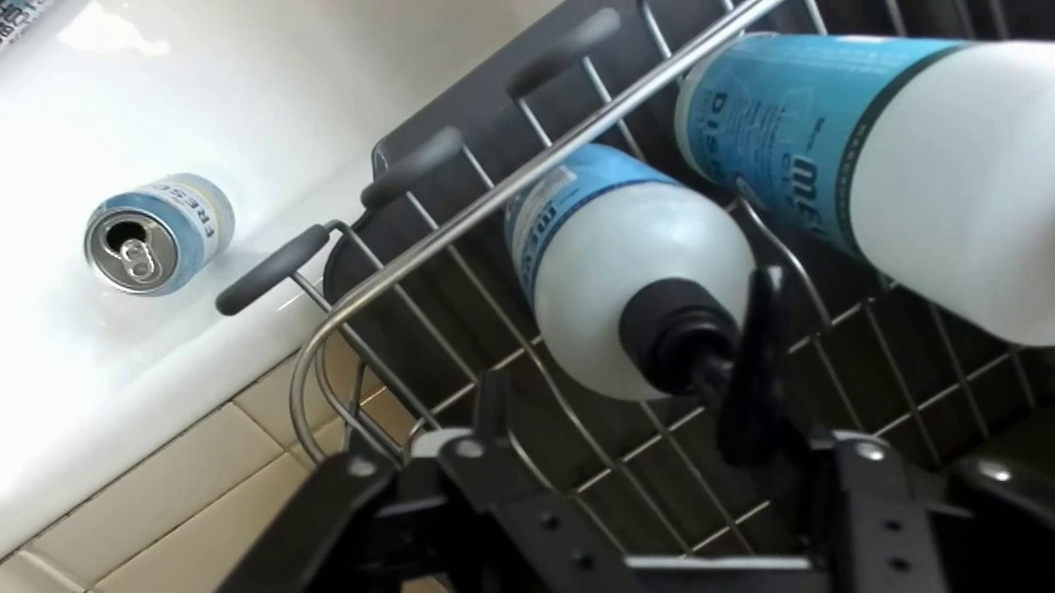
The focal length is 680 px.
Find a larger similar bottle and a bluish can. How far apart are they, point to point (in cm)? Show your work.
Larger similar bottle: at (939, 175), depth ≈ 15.6 cm
Bluish can: at (158, 232), depth ≈ 40.8 cm
Offset across the image ≈ 30.7 cm
Depth offset = 40.8 - 15.6 = 25.2 cm
Distance = √(offset across the image² + depth offset²) = √(30.7² + 25.2²) = 39.7 cm
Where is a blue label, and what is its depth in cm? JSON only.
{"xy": [598, 172], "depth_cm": 22.2}
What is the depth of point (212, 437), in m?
0.384
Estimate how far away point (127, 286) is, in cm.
41.6
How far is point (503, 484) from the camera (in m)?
0.109
